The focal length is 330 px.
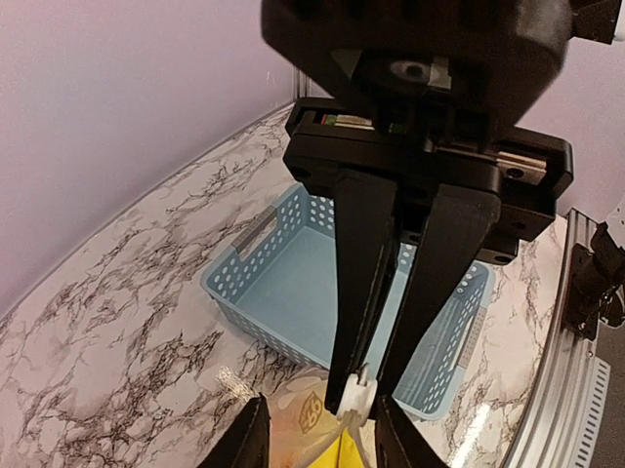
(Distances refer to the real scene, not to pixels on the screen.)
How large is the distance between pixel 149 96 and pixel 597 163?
857 mm

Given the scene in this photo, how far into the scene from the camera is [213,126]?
65.4 centimetres

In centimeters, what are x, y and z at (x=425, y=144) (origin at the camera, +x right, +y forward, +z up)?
(3.2, 9.4, 2.9)

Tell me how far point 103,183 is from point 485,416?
2.263ft

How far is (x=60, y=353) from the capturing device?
359 millimetres

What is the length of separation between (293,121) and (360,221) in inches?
1.77

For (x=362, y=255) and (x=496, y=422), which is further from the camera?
(x=496, y=422)

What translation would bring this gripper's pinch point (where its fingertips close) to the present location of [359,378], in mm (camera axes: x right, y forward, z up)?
(12, 1, 11)

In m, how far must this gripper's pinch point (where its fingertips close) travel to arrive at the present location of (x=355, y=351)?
0.022

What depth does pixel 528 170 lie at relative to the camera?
3.47 inches

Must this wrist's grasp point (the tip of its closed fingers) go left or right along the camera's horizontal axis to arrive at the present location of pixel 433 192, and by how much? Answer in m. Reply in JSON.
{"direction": "right", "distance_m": 0.034}

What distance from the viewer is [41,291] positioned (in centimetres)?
42.1

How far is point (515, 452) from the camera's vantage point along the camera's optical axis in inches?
11.45

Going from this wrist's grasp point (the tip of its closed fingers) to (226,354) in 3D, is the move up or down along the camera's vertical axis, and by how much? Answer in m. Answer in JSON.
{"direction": "down", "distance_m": 0.088}

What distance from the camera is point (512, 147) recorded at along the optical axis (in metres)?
0.090

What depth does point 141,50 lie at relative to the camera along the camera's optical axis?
436mm

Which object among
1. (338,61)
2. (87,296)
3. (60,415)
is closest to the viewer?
(338,61)

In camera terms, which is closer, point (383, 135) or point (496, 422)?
point (383, 135)

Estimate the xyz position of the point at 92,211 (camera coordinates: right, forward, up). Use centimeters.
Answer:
(-41.1, 50.1, 5.4)

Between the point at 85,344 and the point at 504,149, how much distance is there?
513 millimetres

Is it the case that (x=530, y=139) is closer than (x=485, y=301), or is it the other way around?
(x=530, y=139)

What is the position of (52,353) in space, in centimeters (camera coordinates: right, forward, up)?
(-39.3, 35.7, -16.6)

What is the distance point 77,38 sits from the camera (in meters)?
0.335

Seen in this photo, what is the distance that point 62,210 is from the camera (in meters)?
0.448

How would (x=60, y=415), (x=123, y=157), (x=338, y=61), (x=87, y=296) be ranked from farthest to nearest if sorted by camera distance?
(x=123, y=157)
(x=87, y=296)
(x=60, y=415)
(x=338, y=61)

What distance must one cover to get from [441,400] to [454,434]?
0.100 metres

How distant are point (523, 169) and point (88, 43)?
0.565 metres
